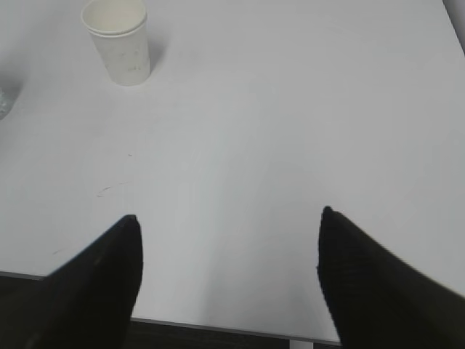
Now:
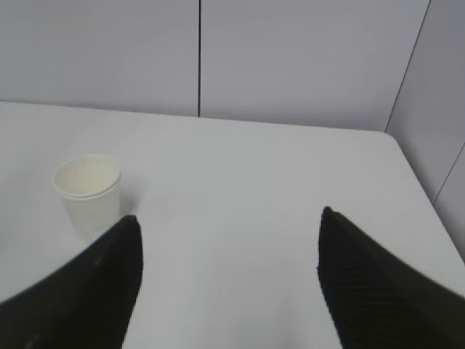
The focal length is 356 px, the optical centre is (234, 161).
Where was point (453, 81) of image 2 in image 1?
out of view
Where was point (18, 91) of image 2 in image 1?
out of view
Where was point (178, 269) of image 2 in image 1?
[205, 110]
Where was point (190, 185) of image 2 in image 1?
[215, 34]
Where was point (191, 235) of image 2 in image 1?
[216, 82]
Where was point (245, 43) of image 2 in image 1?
out of view
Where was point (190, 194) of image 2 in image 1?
[215, 44]
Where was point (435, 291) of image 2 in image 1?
on the gripper
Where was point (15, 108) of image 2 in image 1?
out of view
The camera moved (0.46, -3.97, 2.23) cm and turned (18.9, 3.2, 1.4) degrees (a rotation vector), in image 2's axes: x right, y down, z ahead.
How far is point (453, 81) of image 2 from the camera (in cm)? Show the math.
Same point in image 1: out of view, so can't triangulate
Estimated depth ≈ 51.4 cm
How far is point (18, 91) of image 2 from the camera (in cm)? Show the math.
Same point in image 1: out of view, so can't triangulate
Estimated depth ≈ 69.0 cm
